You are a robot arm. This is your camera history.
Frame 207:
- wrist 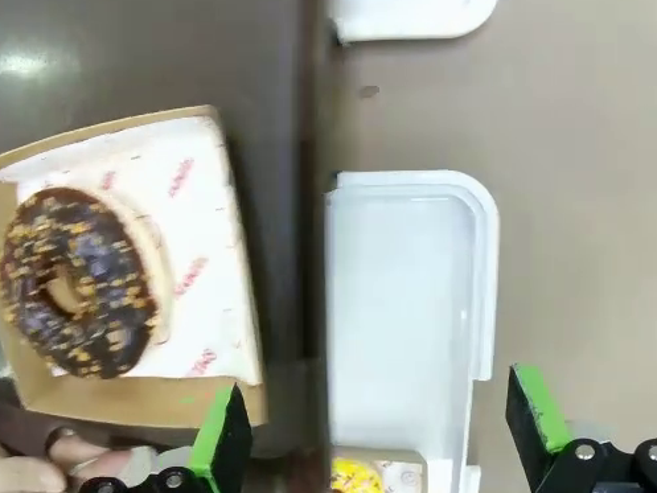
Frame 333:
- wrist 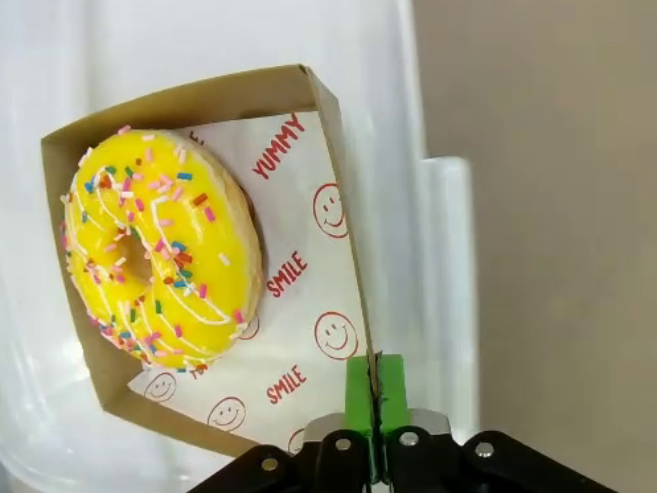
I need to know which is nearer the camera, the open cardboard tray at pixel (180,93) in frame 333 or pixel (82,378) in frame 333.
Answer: the open cardboard tray at pixel (180,93) in frame 333
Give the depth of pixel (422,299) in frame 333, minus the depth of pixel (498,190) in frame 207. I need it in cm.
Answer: -19.5 centimetres
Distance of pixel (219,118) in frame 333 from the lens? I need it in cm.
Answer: 17.6 centimetres
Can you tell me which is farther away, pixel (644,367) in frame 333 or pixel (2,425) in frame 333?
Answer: pixel (2,425) in frame 333
